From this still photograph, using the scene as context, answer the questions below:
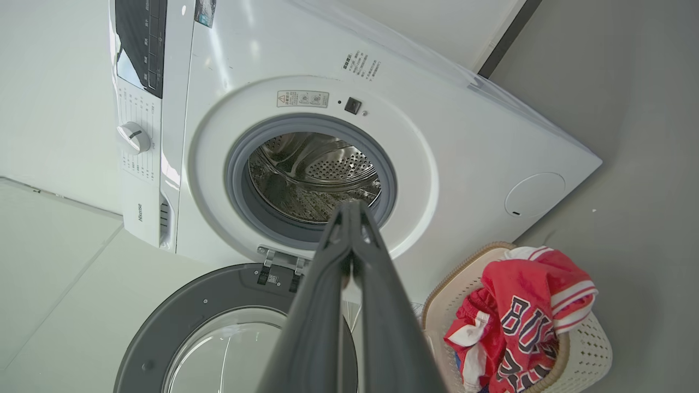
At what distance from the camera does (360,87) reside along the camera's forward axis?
0.400m

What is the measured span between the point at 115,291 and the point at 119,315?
109 millimetres

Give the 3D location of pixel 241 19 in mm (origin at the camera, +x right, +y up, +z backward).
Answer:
(-136, 226, -343)

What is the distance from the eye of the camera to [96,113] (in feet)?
3.390

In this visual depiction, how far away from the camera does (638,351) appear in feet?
1.192

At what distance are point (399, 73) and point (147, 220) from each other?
602mm

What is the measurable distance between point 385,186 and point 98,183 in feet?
4.781

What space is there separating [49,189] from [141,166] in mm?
1340

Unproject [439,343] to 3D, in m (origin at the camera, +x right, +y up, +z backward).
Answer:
(0.204, -0.328, -0.580)

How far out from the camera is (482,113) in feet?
1.359

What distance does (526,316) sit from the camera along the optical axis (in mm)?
340

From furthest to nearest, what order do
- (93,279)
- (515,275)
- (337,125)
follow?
(93,279)
(337,125)
(515,275)

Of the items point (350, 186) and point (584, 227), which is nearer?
point (584, 227)

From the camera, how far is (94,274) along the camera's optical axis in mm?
1070

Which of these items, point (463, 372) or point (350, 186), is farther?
point (350, 186)

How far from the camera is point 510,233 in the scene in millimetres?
580

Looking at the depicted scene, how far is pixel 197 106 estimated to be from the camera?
420mm

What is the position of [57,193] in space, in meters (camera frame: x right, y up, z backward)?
(-1.455, 0.002, -1.292)

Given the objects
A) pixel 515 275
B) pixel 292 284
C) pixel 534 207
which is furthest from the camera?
pixel 292 284

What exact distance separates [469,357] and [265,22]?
669mm

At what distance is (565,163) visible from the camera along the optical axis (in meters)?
0.472

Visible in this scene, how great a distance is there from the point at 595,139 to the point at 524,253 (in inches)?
13.09

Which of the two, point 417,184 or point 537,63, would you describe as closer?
point 417,184
